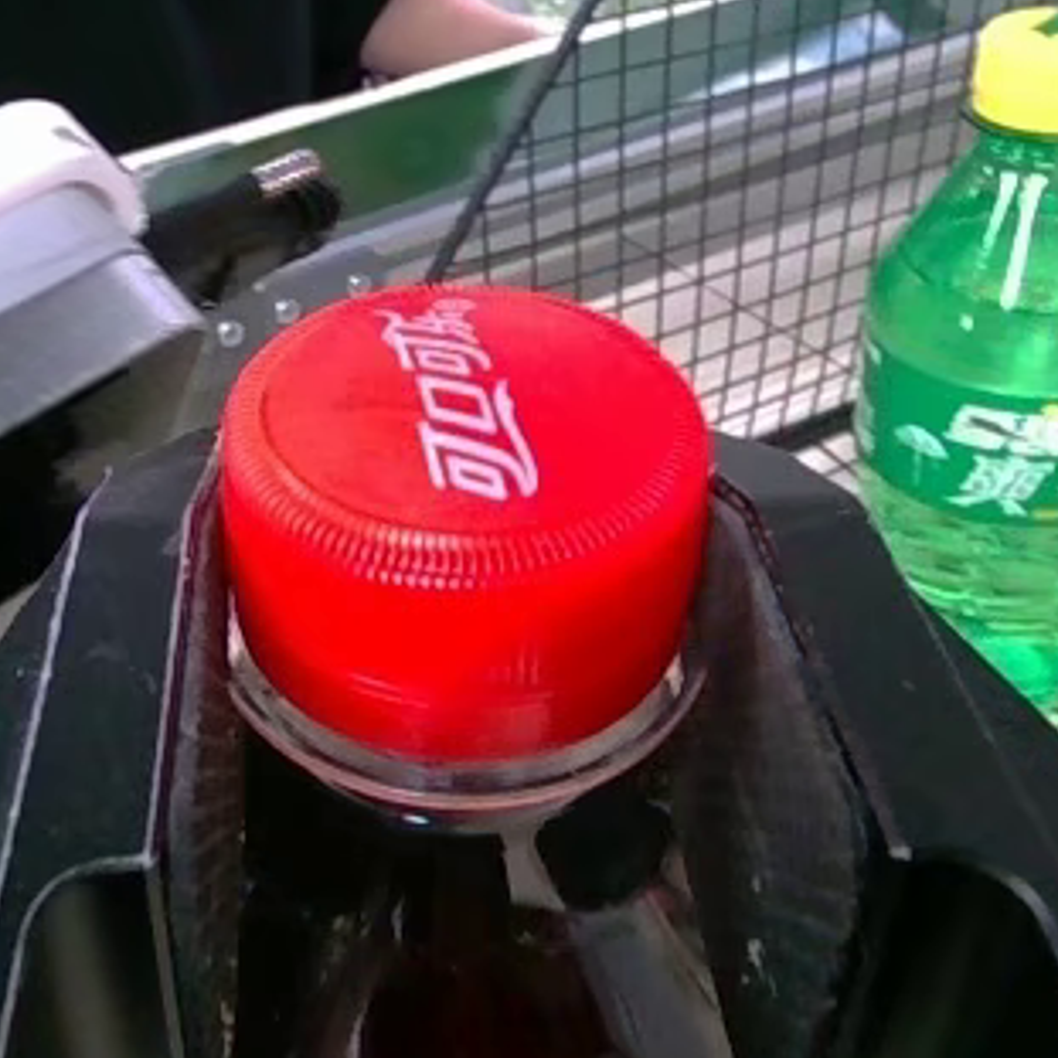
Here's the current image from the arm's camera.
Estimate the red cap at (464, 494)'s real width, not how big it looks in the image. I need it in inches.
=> 1.1 inches
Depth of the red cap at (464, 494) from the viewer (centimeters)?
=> 7.4 centimeters
